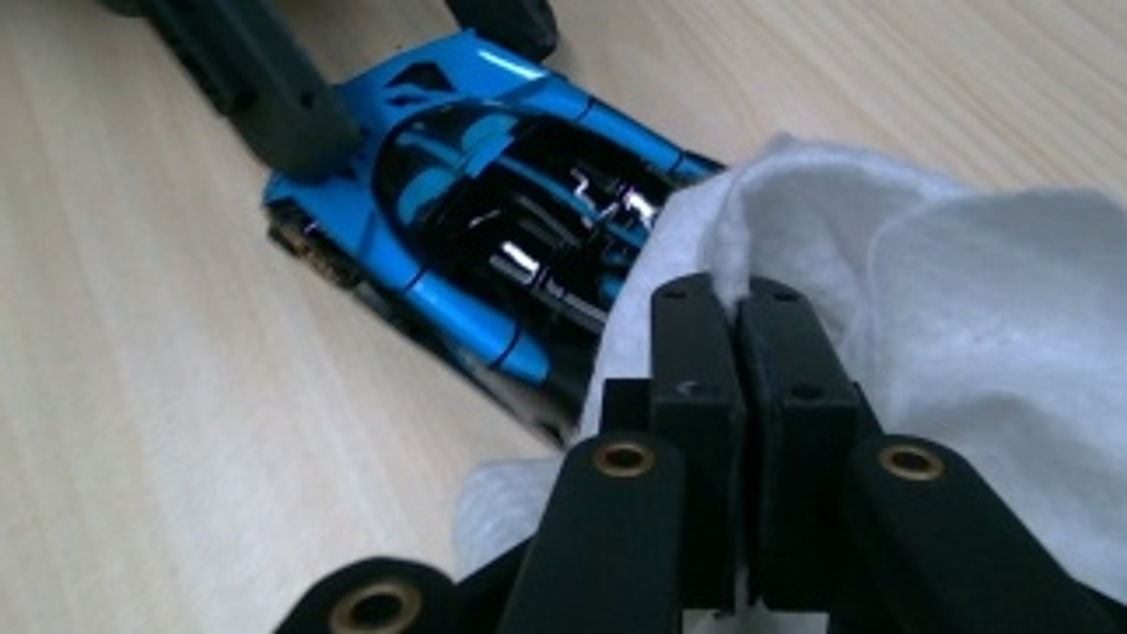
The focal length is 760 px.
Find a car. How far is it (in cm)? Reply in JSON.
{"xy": [481, 218], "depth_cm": 14.9}
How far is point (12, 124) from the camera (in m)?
0.202
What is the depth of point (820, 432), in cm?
7.2
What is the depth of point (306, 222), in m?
0.154
